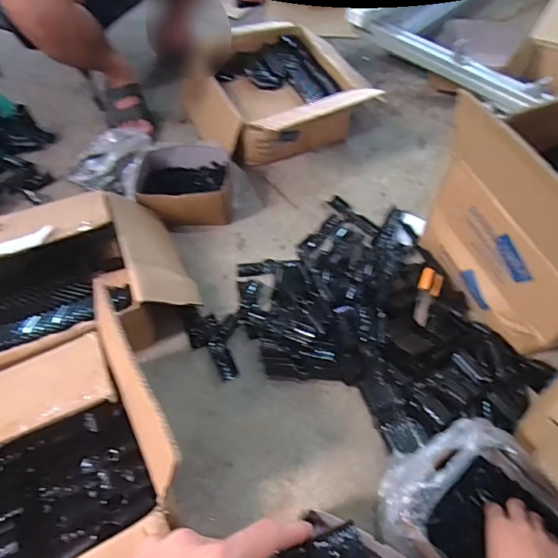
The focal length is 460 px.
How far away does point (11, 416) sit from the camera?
1.929 feet

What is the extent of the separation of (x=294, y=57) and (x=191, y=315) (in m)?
0.750

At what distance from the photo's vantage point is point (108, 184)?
102.0 centimetres

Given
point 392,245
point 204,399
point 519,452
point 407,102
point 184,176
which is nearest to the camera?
point 519,452

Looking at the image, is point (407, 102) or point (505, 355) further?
point (407, 102)

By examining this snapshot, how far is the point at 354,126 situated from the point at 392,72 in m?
0.249

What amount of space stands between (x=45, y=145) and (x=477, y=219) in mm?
1030

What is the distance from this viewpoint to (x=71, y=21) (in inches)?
33.63

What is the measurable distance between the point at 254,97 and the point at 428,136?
43.9cm

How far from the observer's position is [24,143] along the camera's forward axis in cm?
112.7

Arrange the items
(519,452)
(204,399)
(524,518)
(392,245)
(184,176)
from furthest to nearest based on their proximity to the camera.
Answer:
(184,176)
(392,245)
(204,399)
(519,452)
(524,518)

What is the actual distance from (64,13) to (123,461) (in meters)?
0.782

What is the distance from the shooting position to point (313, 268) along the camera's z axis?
0.880 m

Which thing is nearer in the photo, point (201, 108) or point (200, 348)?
point (200, 348)

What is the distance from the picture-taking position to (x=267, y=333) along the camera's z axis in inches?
32.59

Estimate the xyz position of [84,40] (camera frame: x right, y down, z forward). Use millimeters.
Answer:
(-389, -477, 924)

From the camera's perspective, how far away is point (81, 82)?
125.1cm

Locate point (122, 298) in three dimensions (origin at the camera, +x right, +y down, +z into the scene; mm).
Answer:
(-274, 34, 807)

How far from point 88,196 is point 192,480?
20.63 inches

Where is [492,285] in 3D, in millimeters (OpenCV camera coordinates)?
(355, 11, 768)

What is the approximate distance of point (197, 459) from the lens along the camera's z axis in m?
0.721

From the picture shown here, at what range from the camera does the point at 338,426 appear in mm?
754

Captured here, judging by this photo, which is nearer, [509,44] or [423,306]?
[423,306]
